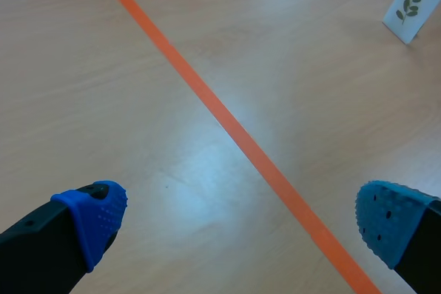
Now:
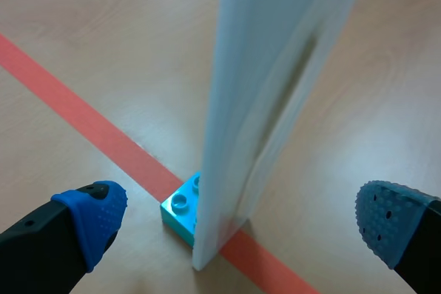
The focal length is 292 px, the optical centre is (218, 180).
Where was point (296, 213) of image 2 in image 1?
[327, 185]
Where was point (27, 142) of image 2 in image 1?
[188, 112]
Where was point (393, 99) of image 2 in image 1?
[417, 135]
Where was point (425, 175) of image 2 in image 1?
[421, 187]
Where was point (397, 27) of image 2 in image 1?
out of view
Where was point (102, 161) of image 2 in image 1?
[225, 131]
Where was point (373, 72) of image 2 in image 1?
[408, 114]
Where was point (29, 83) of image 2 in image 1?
[193, 80]
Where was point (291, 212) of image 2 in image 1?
[324, 183]
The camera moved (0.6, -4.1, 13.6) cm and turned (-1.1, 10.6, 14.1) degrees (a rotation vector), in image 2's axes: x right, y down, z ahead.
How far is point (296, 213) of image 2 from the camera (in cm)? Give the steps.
Match in image 1: (327, 185)
Lens distortion: small
Without the rotation = (327, 185) rotated by (1.1, -10.6, -14.1) degrees = (267, 160)
Shift in y = 160 - 213 = -53 px
Pixels from centre = 160 - 180 = -20 px
Depth = (focal length * move down - pixels from centre * move ahead) / shift = (292 * (-4.1) - (-20) * 13.6) / (-53) = (-1197.2 - (-272)) / (-53) = -925.2 / (-53) = 17.5 cm
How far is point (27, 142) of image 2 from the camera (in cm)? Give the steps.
Match in image 1: (188, 112)
Lens distortion: small
Without the rotation = (188, 112) rotated by (1.1, -10.6, -14.1) degrees = (115, 120)
Shift in x = 115 - 27 = 88 px
Pixels from centre = 115 - 218 = -103 px
Depth = (focal length * move right - pixels from centre * move ahead) / shift = (292 * 0.6 - (-103) * 13.6) / 88 = (175.2 - (-1400.8)) / 88 = 1576 / 88 = 17.9 cm
